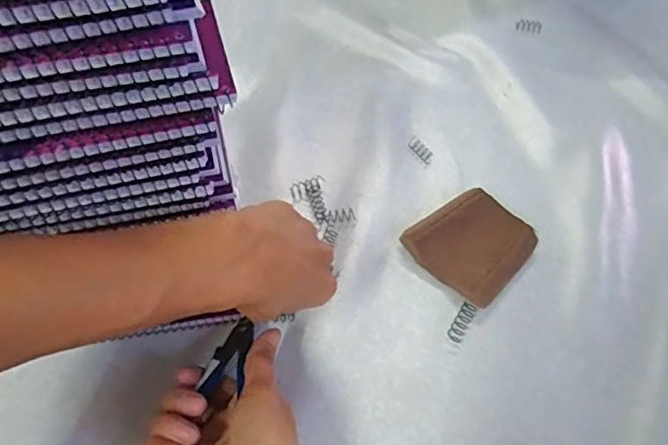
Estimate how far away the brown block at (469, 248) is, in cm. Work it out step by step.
Edge pixels: (409, 227), (497, 296)
Actual size ≈ 9.4 cm
Apparent size = sqrt((497 - 409)^2 + (296 - 227)^2) = 112 px
Focal length ≈ 540 px
Distance = focal length * actual size / apparent size = 540 * 9.4 / 112 = 45.3 cm
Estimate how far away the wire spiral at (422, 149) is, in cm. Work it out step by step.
Edge pixels: (409, 139), (431, 161)
Actual size ≈ 3.0 cm
Apparent size = sqrt((431 - 409)^2 + (161 - 139)^2) = 31 px
Distance = focal length * actual size / apparent size = 540 * 3.0 / 31 = 52.3 cm
